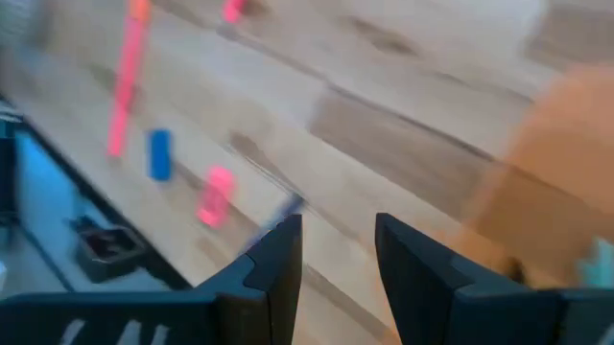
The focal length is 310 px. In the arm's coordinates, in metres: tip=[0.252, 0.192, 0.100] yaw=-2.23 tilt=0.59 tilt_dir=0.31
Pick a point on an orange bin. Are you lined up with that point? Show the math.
Orange bin: at (547, 192)
Where the gripper would land: (410, 196)
Offset right in the image ≈ 0.074 m
Offset up in the image ≈ 0.006 m
Image right, in the arm's axes = (cos(yaw), sin(yaw)) = (cos(-2.23), sin(-2.23)) = (-0.612, -0.790)
Image up, in the arm's axes = (-sin(yaw), cos(yaw)) = (0.790, -0.612)
Move = offset right * image right + offset up * image up = 0.074 * (-0.612, -0.790) + 0.006 * (0.790, -0.612) = (-0.041, -0.062) m
Goal = tip + move = (0.252, 0.192) + (-0.041, -0.062) = (0.211, 0.130) m
Distance to move = sqrt((-0.041)^2 + (-0.062)^2) = 0.074 m
Lined up (within 0.02 m)? 0.074 >= 0.02, so no
